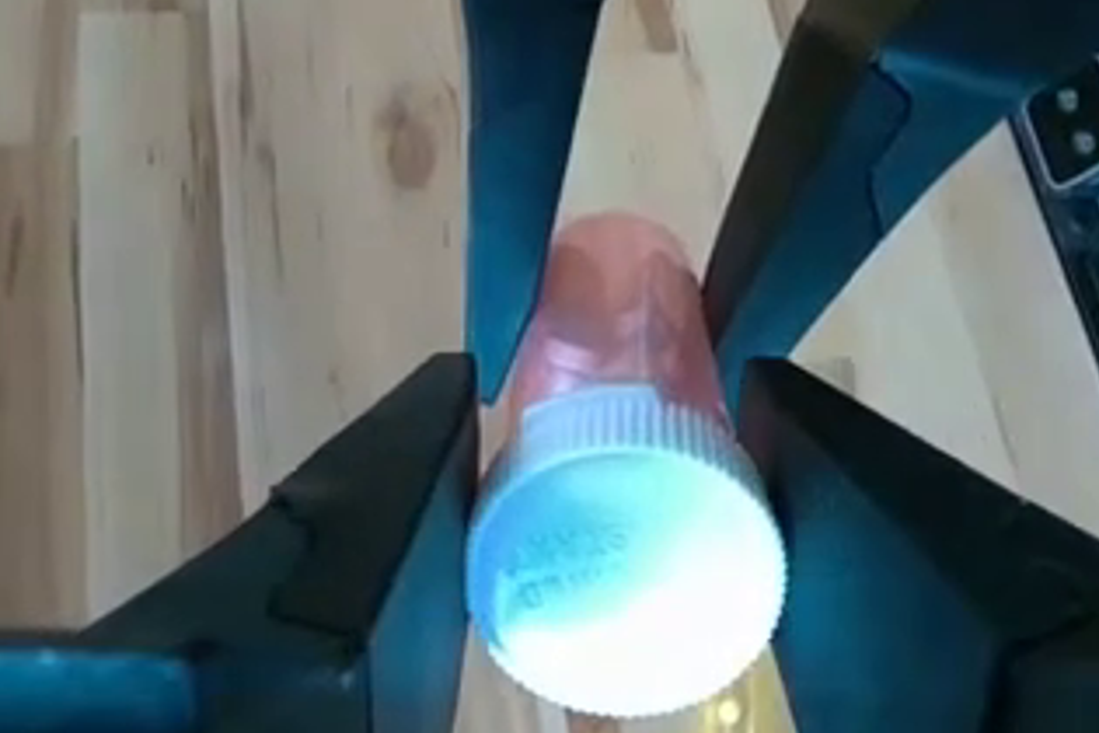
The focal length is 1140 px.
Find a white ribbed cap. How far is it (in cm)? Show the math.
Position in the image: (629, 556)
Edges: (626, 385), (626, 717)
Size in pixels = 717 - 385 = 332 px
Actual size ≈ 2.6 cm
Distance = focal length × actual size / size in pixels = 1140 × 2.6 / 332 = 8.9 cm
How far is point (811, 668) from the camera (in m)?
0.085
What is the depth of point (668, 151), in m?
0.419
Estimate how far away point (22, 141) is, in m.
0.364
